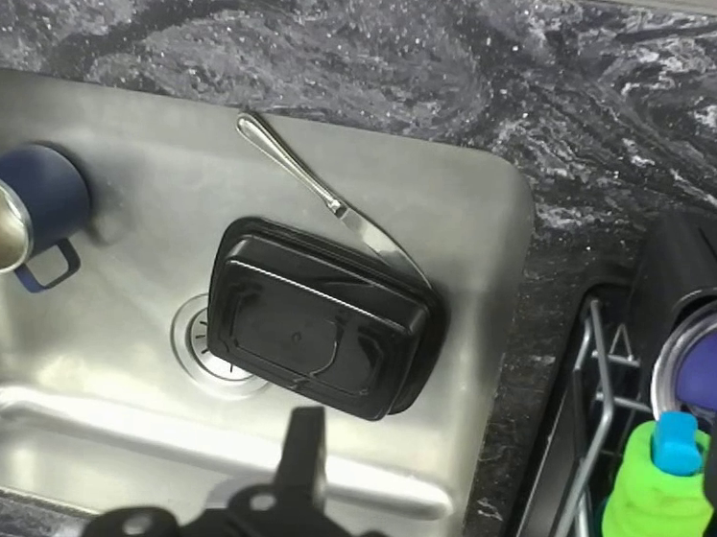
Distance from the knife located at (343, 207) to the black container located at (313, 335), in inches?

4.7

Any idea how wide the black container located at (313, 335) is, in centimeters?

14.8

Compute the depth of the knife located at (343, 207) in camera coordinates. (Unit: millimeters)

614

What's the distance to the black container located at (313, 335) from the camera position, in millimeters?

646

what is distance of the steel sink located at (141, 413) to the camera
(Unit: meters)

0.777

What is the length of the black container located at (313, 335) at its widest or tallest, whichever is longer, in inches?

8.7

